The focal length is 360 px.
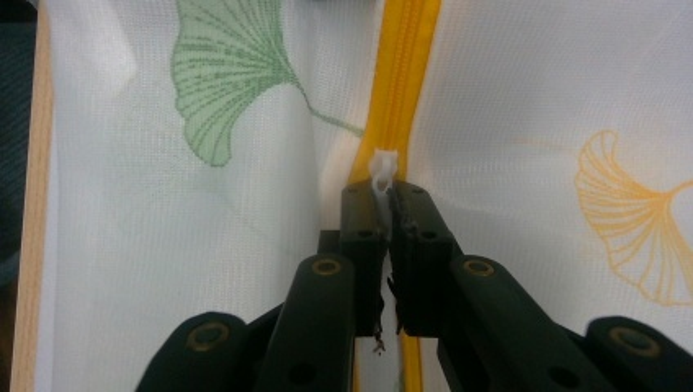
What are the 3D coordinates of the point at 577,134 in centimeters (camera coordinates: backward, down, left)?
(-11.0, -1.9, -7.3)

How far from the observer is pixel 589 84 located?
11.3cm

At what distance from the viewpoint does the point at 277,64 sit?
0.108 m

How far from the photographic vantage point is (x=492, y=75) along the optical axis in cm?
10.5

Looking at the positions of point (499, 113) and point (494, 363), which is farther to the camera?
point (499, 113)

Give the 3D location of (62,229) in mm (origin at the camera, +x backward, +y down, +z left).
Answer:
(-102, 10, 82)

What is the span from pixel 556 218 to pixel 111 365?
0.453ft

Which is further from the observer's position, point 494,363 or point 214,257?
point 214,257

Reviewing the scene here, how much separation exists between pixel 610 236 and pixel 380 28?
0.105 meters

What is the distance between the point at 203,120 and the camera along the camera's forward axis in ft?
0.352

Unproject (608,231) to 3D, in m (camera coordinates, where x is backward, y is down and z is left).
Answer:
(-0.122, 0.012, -0.091)

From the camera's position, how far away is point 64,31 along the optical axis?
0.102 m

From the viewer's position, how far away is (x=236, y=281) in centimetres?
9.5

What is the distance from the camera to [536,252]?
10.9 cm

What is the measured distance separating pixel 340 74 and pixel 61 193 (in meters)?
0.088

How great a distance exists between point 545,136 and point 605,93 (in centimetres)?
2.7

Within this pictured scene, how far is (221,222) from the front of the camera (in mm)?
108

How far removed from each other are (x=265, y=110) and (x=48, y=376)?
0.323 feet

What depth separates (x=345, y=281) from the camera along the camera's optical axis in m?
0.064

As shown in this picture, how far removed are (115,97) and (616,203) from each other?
0.166 m
